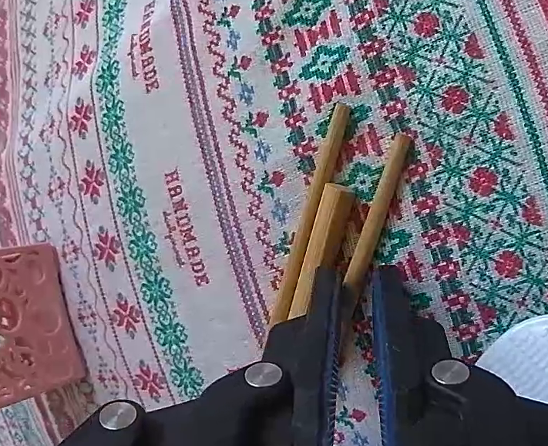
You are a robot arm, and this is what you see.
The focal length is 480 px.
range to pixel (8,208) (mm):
245
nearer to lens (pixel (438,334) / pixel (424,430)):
pixel (424,430)
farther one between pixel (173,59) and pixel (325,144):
pixel (173,59)
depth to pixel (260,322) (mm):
153
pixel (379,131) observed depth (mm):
124
